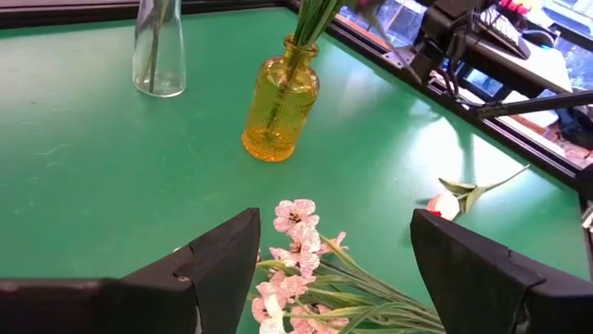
What's the sideways correction so the jaws line up with the white spray at (296, 269)?
Left 1.2 cm.
How much more must the gripper move forward for its fingers to be level with the white spray at (296, 269)?
6.9 cm.
What vertical correction in the tool frame aligns the tool tip with the white spray at (296, 269)?
Down 7.5 cm.
